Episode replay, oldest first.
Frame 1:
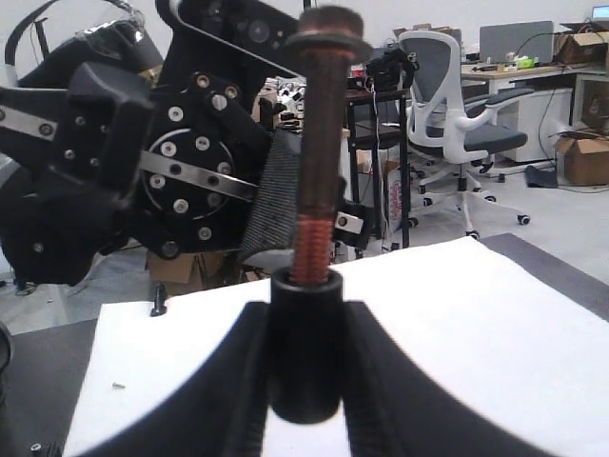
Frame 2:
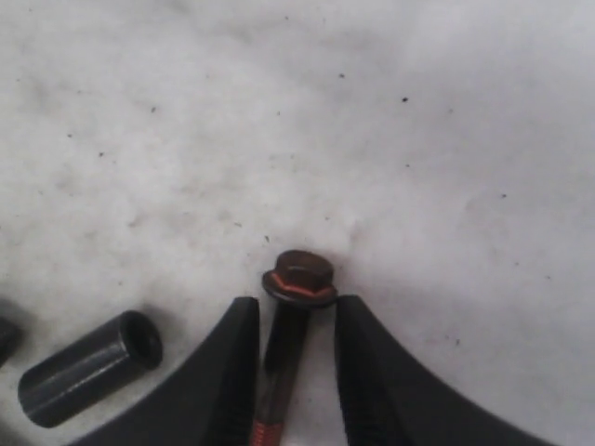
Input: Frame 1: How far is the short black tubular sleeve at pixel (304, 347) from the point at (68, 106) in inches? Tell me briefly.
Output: That's roughly 4.9in.
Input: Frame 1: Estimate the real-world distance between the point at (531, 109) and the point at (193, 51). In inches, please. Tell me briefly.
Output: About 136.8in apart.
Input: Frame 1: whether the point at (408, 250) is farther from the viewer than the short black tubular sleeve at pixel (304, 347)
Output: Yep.
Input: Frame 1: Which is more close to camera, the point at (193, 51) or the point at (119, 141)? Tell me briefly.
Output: The point at (119, 141) is closest.
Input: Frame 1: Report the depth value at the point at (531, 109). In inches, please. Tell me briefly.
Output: Approximately 127.1in.
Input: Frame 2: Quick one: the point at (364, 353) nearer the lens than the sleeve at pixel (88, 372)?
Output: Yep.
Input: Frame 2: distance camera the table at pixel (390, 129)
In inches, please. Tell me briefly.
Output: Close to 5.0in.
